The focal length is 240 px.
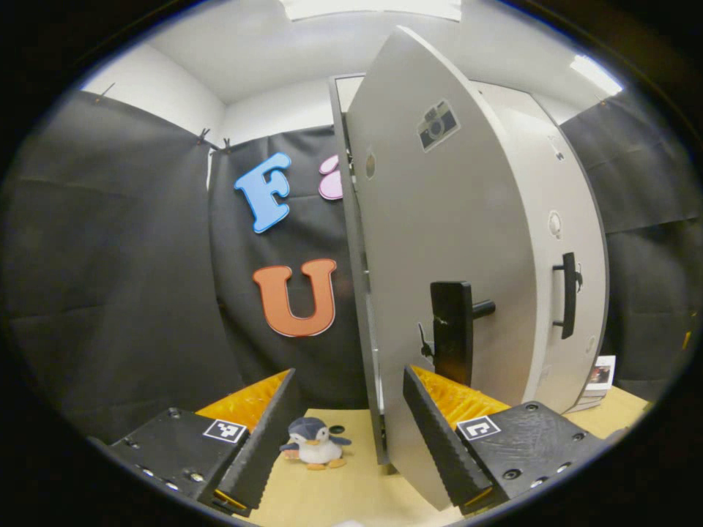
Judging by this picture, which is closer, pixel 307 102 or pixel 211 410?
pixel 211 410

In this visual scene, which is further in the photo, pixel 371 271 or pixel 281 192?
pixel 281 192

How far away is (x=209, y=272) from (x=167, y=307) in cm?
24.3

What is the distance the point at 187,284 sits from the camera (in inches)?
25.42

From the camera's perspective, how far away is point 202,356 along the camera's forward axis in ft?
2.07

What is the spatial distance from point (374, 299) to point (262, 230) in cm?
69.1

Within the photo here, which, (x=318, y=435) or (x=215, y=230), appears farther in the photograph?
(x=215, y=230)

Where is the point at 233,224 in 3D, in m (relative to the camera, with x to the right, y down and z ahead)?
(-0.479, -0.183, 0.858)

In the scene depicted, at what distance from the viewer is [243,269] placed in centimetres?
86.5

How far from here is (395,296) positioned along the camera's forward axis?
0.900 feet

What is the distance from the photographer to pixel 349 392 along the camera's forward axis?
860 mm

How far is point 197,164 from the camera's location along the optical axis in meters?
0.71

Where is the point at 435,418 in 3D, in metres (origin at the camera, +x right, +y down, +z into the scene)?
(0.036, 0.075, 0.074)

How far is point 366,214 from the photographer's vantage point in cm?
32.4

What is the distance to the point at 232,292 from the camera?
859 mm

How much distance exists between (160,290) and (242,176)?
0.62 m

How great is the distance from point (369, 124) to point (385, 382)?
438mm

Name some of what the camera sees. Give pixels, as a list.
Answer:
- pale cabinet door (442, 242)
